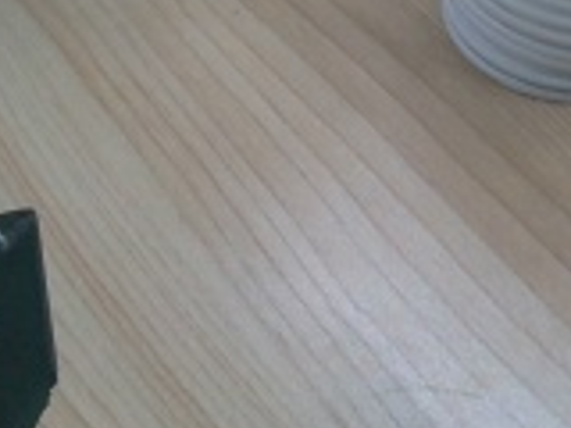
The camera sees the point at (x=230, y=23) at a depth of 229 mm.
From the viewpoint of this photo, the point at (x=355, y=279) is 181 mm away.
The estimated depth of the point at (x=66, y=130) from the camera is 211 mm.
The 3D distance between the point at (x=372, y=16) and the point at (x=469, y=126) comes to 49 mm.
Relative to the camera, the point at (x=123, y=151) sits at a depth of 206 mm.
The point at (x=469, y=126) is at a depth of 203 mm.
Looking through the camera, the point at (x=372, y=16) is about 228 mm away.
